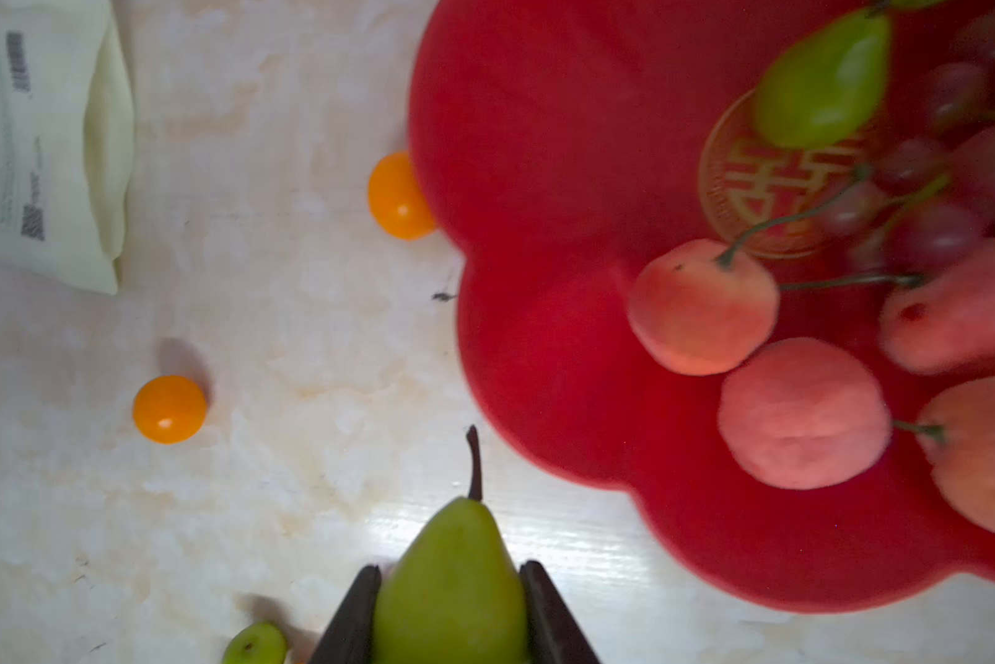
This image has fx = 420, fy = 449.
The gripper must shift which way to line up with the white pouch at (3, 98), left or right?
Looks like left.
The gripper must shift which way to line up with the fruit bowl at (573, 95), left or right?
Looks like right.
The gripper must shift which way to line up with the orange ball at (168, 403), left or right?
Looks like left.
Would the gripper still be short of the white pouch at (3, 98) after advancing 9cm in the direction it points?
yes
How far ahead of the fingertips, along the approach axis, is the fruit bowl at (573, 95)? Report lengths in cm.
11.2cm along the approach axis.
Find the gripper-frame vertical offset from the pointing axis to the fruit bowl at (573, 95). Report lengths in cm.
Move the gripper 9.6cm up.
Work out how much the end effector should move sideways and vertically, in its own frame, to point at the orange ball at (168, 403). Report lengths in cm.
It's 13.7cm left and 2.7cm down.
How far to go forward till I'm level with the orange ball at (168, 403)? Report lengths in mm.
Roughly 112mm ahead of the tips.
